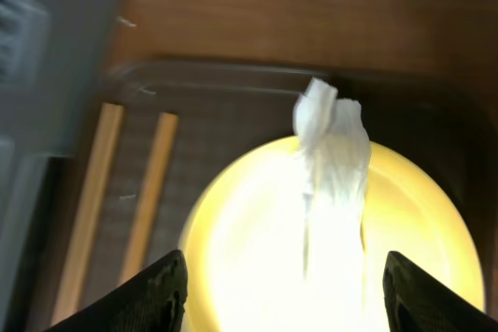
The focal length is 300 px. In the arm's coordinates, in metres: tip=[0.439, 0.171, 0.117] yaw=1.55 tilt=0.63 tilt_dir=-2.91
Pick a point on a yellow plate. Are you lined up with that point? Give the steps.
Yellow plate: pixel (239, 241)
Spot straight below the gripper: (311, 248)
Error right in the picture ≈ -0.050 m
Error up in the picture ≈ 0.004 m
Picture right, in the arm's axes = (cos(yaw), sin(yaw)) = (cos(1.55), sin(1.55)) = (0.021, 1.000)
Picture up, in the arm's axes = (-sin(yaw), cos(yaw)) = (-1.000, 0.021)
Move = error right × picture right + error up × picture up = -0.050 × (0.021, 1.000) + 0.004 × (-1.000, 0.021) = (-0.005, -0.050) m
Goal = tip + move = (0.439, 0.171) + (-0.005, -0.050) = (0.434, 0.121) m
Length of the move = √((-0.005)² + (-0.050)²) = 0.050 m
Lined up (within 0.02 m)? 0.050 ≥ 0.02, so no
